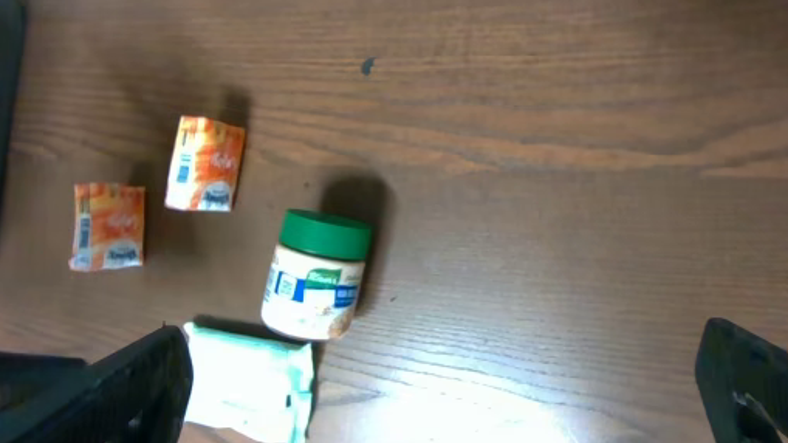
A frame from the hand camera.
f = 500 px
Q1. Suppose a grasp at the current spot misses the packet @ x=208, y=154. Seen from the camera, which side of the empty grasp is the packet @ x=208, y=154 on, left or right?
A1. left

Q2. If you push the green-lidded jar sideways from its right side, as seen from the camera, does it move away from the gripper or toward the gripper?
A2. away from the gripper

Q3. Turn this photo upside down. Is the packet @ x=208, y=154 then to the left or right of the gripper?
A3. right

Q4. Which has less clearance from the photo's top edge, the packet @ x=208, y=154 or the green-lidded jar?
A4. the packet

